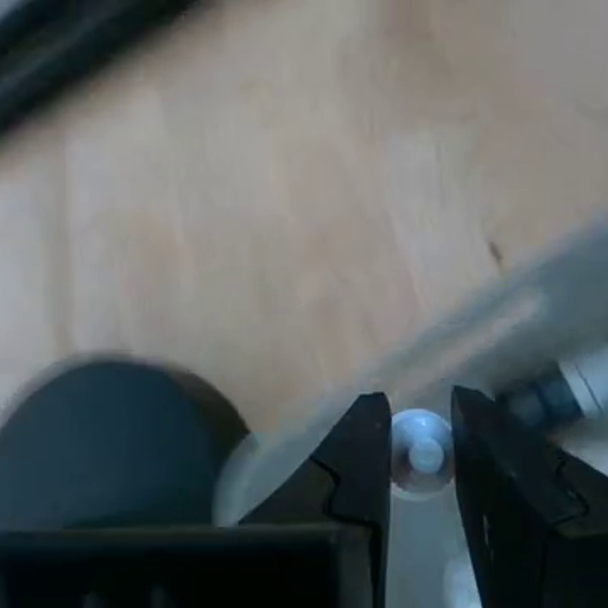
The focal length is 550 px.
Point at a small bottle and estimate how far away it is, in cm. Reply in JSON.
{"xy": [583, 387], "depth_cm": 16.6}
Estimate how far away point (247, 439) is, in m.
0.221
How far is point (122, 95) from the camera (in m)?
0.301
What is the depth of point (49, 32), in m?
0.316
